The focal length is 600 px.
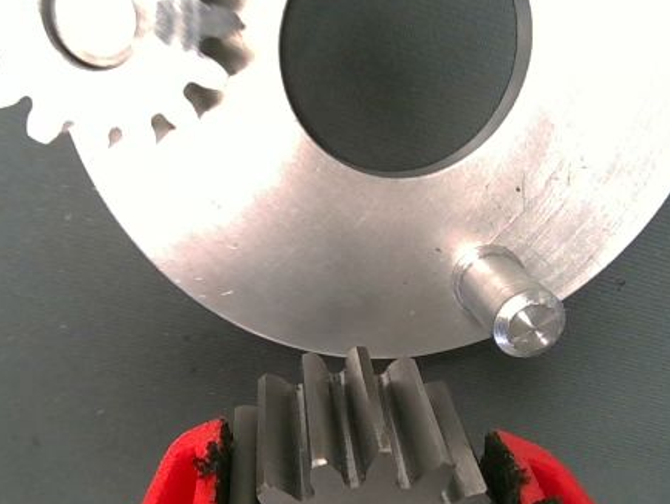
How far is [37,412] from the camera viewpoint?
0.146 metres

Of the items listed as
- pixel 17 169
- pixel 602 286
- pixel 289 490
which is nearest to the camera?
pixel 289 490

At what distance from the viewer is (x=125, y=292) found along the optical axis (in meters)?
0.138

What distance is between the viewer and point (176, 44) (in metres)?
0.092

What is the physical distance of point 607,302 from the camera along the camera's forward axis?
0.510ft

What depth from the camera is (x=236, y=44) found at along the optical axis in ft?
0.390

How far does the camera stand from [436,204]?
135 mm

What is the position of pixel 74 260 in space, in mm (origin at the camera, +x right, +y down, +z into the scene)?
(-59, 2, 133)

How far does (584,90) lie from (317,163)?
5.8 cm

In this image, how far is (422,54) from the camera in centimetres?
12.9

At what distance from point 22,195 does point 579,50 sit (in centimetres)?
12.0

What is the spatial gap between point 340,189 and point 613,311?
3.16 inches

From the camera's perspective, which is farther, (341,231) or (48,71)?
(341,231)

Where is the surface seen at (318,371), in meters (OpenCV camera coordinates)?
(-0.003, 0.019, 0.093)

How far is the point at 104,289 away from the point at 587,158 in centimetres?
11.3

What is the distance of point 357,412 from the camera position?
0.278 ft

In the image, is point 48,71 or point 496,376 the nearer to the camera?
point 48,71

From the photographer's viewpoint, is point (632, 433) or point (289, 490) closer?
point (289, 490)

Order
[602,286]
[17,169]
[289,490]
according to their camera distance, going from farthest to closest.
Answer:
[602,286]
[17,169]
[289,490]

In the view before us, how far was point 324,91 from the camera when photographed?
0.425ft

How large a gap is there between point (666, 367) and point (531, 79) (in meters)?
0.090

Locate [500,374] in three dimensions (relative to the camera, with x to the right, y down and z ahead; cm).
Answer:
(4.4, 3.3, 15.9)

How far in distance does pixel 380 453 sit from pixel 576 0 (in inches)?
3.93
